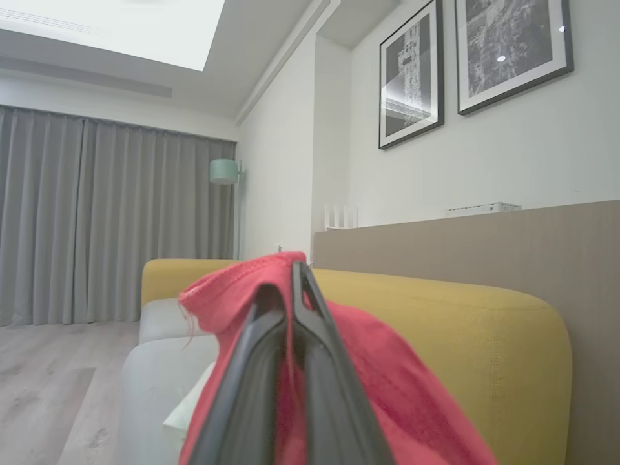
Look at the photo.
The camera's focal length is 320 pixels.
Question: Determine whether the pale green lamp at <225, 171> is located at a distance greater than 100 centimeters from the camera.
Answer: Yes.

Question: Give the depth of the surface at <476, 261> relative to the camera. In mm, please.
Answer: About 1002 millimeters.

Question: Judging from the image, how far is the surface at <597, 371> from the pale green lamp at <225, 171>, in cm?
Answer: About 288.6 centimeters.

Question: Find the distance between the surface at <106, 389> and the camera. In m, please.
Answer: About 1.499 meters.

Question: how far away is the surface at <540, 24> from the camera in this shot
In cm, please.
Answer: About 112.0 centimeters.

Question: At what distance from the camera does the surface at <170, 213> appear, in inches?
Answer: About 129.2 inches.

